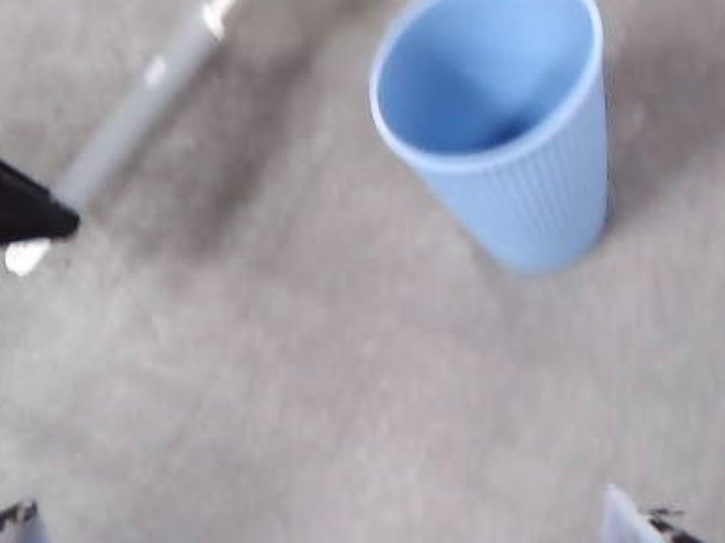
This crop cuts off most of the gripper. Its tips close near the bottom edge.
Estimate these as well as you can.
How far are the fingers' ends from the cup seen at x=497, y=109 in centimetres? Reply in plain English.

Around 27.8 centimeters, I'd say.

